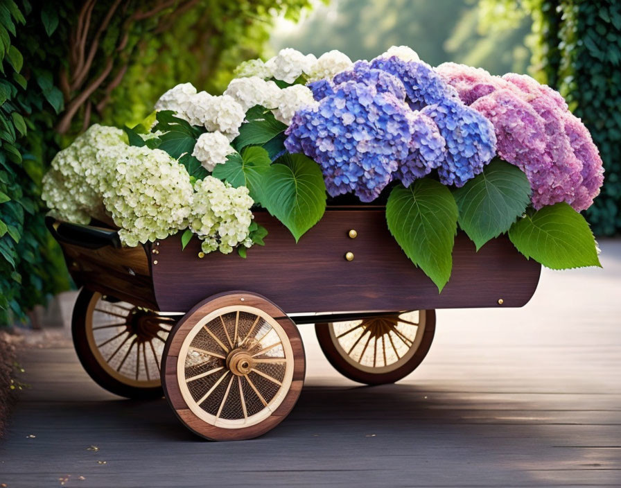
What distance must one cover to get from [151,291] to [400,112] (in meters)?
0.97

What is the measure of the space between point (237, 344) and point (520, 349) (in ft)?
6.93

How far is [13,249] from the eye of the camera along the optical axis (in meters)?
3.55

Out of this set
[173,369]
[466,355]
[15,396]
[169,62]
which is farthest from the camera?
[169,62]

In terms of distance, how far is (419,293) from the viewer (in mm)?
3189

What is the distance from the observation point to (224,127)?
121 inches

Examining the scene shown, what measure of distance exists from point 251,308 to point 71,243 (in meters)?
0.76

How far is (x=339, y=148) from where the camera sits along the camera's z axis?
2.95 m

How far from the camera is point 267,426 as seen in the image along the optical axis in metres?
3.13

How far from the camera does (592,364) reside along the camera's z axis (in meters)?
4.37

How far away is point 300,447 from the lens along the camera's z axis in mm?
3061

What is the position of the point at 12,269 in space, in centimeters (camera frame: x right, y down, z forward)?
(-114, 10, 366)

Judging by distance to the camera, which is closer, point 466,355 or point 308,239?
point 308,239

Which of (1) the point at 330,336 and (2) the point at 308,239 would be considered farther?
(1) the point at 330,336

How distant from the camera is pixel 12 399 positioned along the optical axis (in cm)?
365

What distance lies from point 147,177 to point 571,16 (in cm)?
586

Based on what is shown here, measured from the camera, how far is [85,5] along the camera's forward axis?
4184mm

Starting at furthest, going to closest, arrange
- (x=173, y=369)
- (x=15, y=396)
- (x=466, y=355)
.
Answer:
(x=466, y=355), (x=15, y=396), (x=173, y=369)

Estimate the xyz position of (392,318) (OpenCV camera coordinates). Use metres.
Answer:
(0.33, 0.30, 3.90)

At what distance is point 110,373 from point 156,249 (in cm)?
97

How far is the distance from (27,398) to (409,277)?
63.2 inches

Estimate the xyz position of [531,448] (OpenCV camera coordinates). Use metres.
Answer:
(0.70, 0.65, 3.04)

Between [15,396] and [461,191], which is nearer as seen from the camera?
[461,191]
